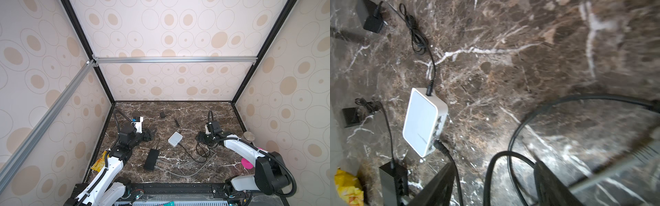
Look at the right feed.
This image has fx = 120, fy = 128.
Distance from the end of the fingers to the plug at (438, 143), please.
(A) 7.9 cm (B) 27.6 cm (C) 14.7 cm
-> C
In end-effector terms, how much left/right and up/down until the tool tip points at the barrel connector at (429, 89)?
(A) right: 11.2 cm, then up: 1.6 cm (B) left: 11.2 cm, then up: 1.6 cm
-> B
Along the gripper's pointing direction, how far is the fingertip plane from the barrel connector at (429, 89)?
(A) 20.1 cm (B) 12.7 cm
-> B
